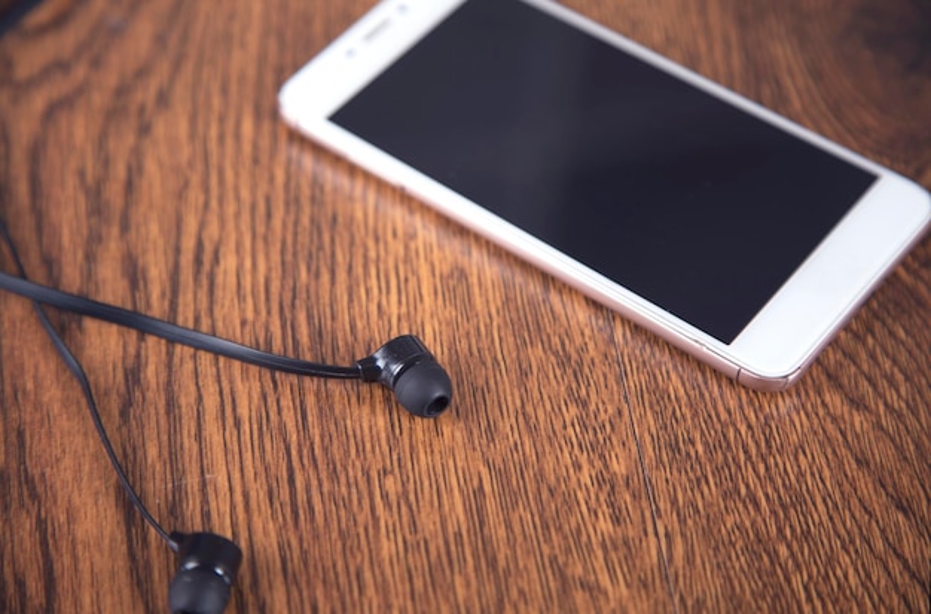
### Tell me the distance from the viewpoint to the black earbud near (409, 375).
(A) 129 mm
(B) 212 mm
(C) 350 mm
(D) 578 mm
C

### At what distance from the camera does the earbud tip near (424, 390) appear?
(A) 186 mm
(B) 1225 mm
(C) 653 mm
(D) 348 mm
D

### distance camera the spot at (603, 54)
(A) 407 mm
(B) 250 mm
A

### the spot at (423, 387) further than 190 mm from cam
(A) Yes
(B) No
A

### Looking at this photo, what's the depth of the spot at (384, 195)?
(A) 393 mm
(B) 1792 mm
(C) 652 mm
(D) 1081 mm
A

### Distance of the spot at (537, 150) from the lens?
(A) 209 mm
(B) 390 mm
B

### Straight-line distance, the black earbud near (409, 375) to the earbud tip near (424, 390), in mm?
5 mm

